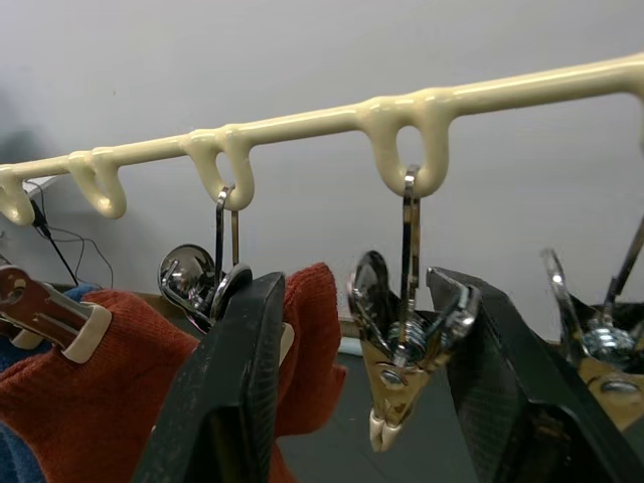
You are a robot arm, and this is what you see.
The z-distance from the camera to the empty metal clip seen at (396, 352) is eight centimetres.
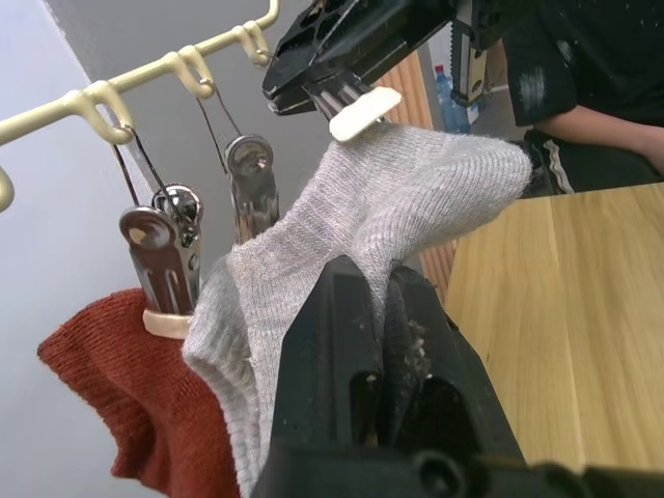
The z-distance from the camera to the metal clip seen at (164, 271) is fifteen centimetres.
